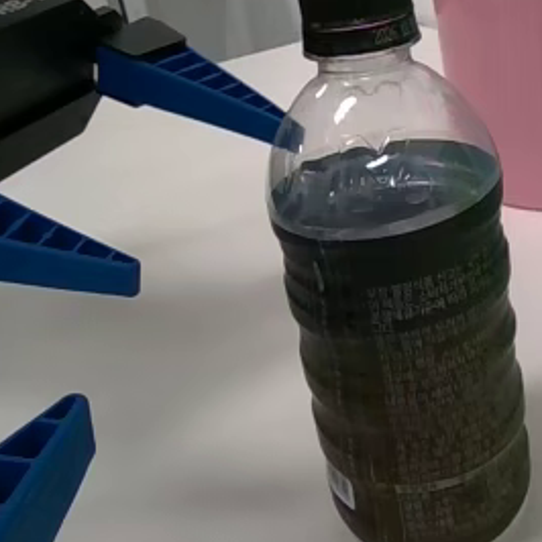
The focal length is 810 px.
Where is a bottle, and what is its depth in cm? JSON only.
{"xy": [384, 206], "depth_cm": 20.7}
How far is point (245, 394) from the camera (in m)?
0.350
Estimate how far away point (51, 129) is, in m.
0.311
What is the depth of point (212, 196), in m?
0.563
